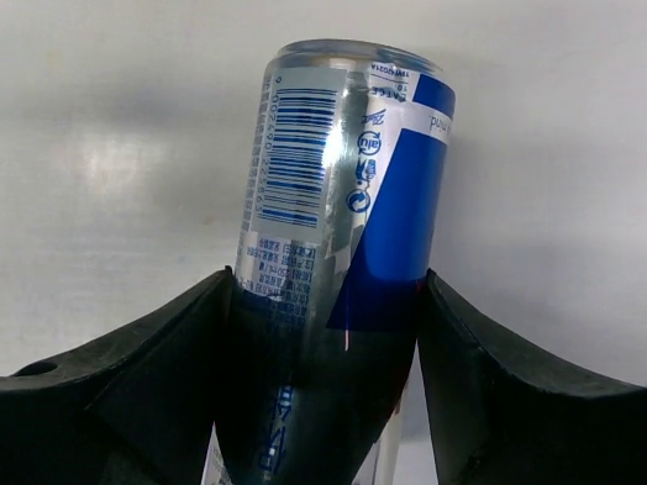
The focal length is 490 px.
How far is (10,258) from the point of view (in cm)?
19.4

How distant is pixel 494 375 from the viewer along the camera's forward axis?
73 millimetres

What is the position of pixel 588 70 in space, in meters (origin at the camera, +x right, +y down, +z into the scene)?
(0.097, -0.063, 0.171)

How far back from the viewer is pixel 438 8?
0.174 meters

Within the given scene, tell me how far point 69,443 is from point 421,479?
0.502 ft

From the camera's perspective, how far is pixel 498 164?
17.6cm

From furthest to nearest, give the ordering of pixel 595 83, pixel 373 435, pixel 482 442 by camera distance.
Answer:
1. pixel 595 83
2. pixel 373 435
3. pixel 482 442

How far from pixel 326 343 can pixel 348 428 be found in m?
0.021

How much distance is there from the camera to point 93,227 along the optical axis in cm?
19.0

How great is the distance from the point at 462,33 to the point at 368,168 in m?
0.097

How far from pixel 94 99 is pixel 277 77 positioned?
0.107m

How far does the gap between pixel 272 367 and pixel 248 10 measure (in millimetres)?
135

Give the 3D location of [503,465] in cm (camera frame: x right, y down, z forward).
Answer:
(2.5, 3.1, 6.7)

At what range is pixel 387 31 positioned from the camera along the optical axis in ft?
0.579

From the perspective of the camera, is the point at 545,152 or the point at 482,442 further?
the point at 545,152

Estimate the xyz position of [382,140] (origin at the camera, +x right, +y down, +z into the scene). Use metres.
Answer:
(0.013, -0.023, 0.110)

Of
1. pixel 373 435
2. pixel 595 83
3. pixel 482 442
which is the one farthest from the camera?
pixel 595 83

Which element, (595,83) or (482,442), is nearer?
(482,442)

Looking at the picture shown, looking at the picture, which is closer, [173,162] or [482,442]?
[482,442]

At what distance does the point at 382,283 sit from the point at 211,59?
119mm

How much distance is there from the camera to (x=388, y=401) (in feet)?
0.390

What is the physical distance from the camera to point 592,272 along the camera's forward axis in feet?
0.573

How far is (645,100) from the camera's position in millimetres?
170
